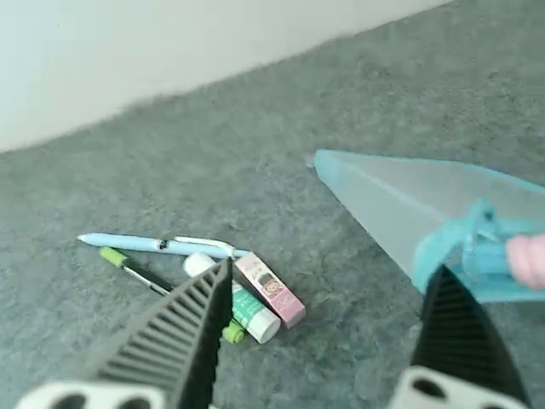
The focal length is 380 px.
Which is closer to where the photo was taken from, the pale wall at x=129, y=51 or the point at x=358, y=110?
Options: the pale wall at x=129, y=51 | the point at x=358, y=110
the point at x=358, y=110

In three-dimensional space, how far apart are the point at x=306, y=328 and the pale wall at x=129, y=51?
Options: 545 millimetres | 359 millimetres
359 millimetres

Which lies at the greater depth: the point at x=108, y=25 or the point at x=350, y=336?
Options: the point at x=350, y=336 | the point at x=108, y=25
the point at x=108, y=25

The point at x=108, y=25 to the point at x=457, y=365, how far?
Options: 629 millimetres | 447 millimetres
447 millimetres

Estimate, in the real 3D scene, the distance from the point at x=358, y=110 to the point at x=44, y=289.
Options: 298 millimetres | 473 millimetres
298 millimetres

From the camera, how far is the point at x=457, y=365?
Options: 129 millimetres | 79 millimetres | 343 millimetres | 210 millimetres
79 millimetres

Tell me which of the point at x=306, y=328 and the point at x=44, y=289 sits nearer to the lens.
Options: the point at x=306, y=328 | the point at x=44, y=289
the point at x=306, y=328

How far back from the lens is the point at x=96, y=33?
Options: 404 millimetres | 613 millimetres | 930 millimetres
404 millimetres

